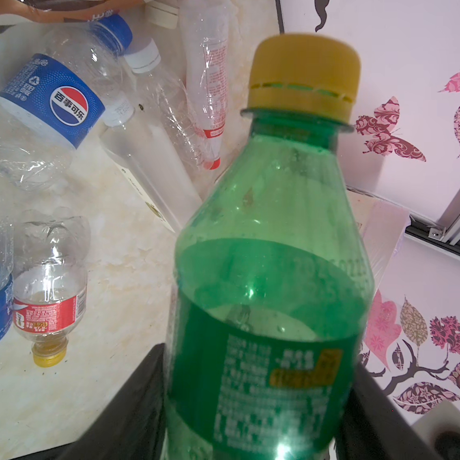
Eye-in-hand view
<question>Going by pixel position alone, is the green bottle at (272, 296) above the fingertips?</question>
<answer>Yes.</answer>
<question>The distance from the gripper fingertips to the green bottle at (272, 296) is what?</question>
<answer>Estimated at 4.7 centimetres.</answer>
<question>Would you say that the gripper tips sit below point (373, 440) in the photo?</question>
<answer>No.</answer>
